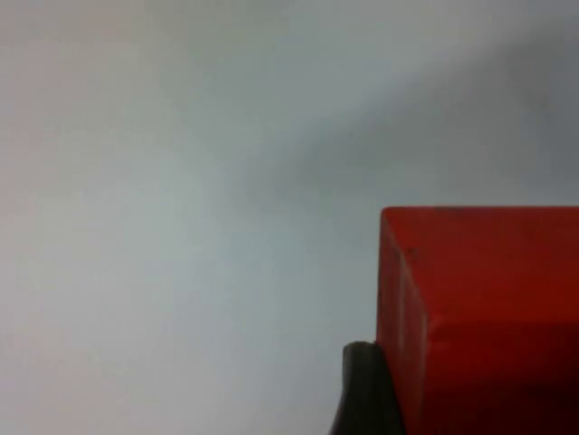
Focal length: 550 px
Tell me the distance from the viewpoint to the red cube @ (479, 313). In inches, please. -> 3.0 inches from the camera.
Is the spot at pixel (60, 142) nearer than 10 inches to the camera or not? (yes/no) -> Yes
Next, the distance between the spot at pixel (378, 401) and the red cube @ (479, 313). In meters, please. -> Estimated: 0.024 meters.
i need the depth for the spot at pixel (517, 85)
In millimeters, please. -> Estimated at 217 millimeters.
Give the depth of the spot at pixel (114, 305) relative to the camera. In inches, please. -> It's about 9.3 inches away.
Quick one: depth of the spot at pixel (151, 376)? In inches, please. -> Somewhere near 9.6 inches.
